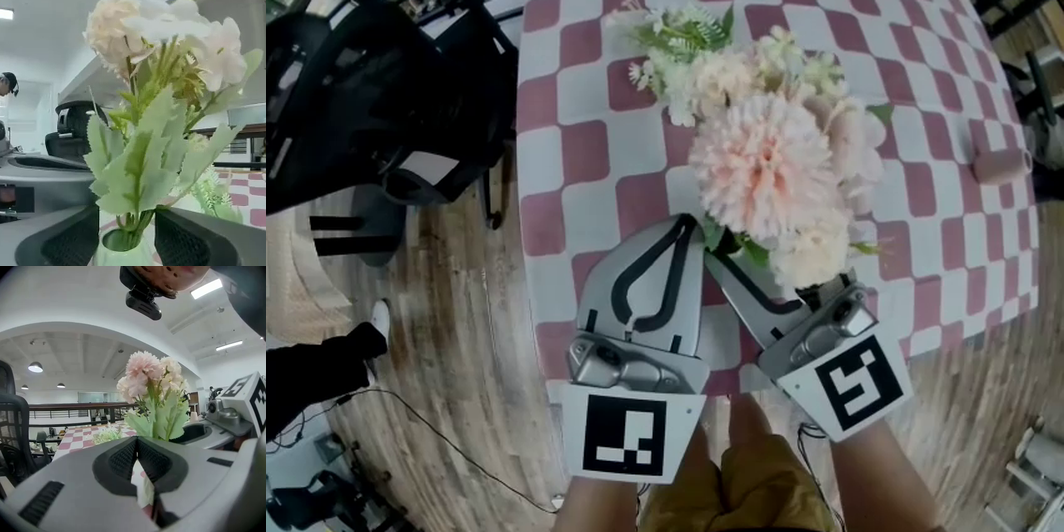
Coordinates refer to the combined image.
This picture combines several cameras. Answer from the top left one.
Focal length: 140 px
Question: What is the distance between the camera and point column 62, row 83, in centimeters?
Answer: 303.3 centimeters.

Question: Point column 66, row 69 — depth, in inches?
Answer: 113.8 inches.

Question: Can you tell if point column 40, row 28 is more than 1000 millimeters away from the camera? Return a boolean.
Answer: True

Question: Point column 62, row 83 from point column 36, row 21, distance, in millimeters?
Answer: 1478 millimeters.

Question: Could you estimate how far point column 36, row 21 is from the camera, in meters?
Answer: 1.976 meters.

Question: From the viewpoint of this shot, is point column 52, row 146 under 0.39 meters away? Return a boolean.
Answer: False

